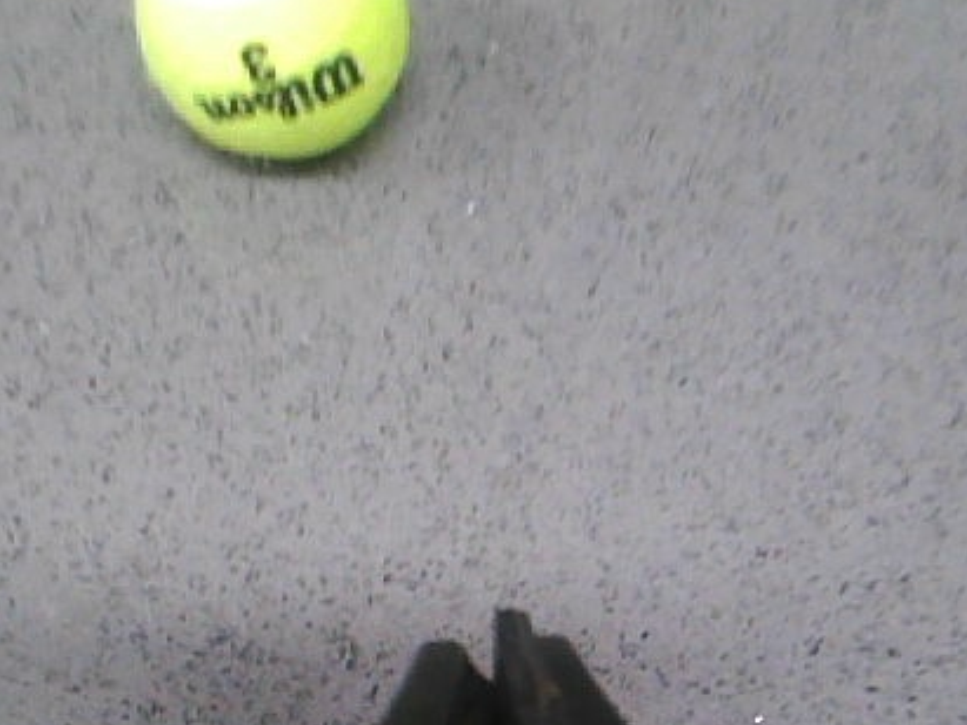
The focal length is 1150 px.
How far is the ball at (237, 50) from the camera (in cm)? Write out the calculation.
Real span ≈ 6.5 cm
Edges: (142, 50), (405, 50)
Span in the image = 405 − 142 = 263 px
Depth = focal length × real span ÷ span in the image = 1150 × 6.5 ÷ 263 = 28.4 cm
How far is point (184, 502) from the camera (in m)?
0.275
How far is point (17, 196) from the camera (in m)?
0.305
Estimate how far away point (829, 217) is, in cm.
33.4
